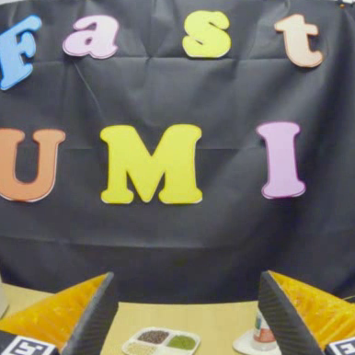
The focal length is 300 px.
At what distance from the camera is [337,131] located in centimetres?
112.5

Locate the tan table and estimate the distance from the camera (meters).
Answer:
(187,325), 0.719 meters

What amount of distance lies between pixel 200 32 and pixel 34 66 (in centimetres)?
75.9

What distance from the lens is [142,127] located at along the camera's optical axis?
1078mm

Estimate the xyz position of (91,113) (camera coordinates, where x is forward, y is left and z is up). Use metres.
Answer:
(1.064, 0.328, 0.269)

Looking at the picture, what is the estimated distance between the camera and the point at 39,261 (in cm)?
95.4

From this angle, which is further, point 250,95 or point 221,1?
point 221,1

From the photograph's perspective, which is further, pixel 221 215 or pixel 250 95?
pixel 250 95

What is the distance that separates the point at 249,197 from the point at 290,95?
55.1cm

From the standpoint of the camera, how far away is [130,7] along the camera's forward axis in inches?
46.20

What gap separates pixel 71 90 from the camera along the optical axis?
1067 millimetres

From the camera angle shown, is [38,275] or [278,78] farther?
[278,78]

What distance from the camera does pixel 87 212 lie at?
100.7cm

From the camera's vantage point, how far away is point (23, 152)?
999 mm

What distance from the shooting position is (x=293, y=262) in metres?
1.023

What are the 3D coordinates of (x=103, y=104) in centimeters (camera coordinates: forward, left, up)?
(107.5, 28.6, 31.3)

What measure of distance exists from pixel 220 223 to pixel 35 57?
3.527 feet

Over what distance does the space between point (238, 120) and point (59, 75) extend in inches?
29.67
